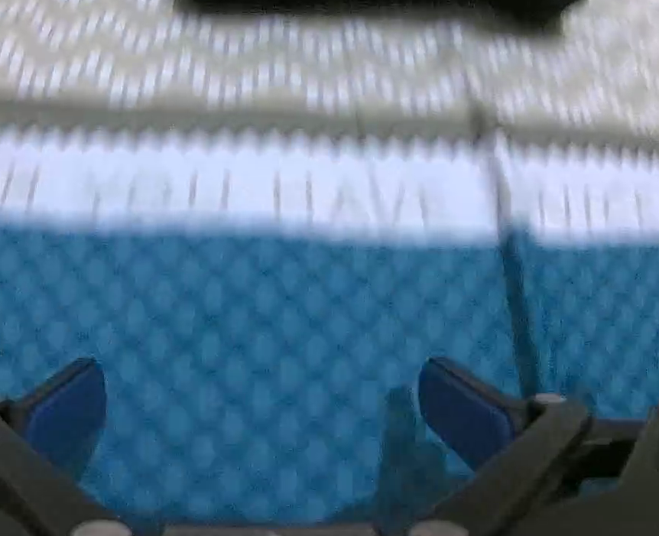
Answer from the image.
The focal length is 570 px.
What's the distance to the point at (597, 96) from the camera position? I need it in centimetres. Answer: 28.1
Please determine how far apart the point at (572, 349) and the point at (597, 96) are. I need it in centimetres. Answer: 15.3
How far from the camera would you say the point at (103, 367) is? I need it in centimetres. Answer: 18.0
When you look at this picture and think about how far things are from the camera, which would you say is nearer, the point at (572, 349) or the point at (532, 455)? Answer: point at (532, 455)
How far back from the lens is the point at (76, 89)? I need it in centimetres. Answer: 23.2
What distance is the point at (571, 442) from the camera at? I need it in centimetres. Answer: 8.4
